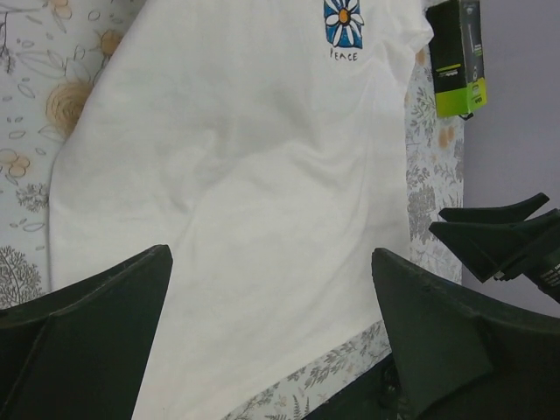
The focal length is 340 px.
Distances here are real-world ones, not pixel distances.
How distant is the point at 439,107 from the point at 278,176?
16.29 inches

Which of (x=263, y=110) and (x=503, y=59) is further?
(x=503, y=59)

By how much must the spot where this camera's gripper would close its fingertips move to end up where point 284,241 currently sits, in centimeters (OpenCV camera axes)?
(1.4, 1.2, 21.5)

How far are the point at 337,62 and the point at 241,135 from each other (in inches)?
7.37

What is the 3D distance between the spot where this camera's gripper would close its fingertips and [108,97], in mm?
155

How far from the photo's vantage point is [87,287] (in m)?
0.094

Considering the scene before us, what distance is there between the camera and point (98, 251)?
0.792 ft

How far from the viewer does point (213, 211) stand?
0.997 feet

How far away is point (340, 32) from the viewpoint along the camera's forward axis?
0.410 meters

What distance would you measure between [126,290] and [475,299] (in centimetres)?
9.9

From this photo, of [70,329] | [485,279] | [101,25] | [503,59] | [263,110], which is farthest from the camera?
[503,59]

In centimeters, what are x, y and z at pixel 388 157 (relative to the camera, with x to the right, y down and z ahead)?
(16.8, -8.2, 50.1)

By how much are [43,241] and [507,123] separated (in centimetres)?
80.5

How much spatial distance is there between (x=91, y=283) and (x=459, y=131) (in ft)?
2.498

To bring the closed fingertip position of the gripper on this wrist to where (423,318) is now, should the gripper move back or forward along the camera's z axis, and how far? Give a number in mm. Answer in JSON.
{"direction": "back", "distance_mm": 50}

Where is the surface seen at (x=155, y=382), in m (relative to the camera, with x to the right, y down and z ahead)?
(-0.094, 0.136, 0.273)

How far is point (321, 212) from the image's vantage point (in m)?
0.403

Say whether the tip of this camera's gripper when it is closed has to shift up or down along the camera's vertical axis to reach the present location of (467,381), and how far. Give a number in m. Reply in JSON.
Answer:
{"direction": "down", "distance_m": 0.020}

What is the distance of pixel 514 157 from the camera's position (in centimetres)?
68.6

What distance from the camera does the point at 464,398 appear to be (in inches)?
3.08

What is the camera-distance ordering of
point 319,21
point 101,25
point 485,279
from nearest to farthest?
point 101,25
point 485,279
point 319,21

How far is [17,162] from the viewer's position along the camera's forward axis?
0.207 metres

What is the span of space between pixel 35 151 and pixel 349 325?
396 millimetres

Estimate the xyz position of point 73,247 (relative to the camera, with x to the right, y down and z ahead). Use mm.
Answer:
(-135, 23, 231)

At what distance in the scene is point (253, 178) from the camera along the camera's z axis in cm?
33.2

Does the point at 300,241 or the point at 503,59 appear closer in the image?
the point at 300,241

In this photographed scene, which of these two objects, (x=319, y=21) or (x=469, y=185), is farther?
(x=469, y=185)
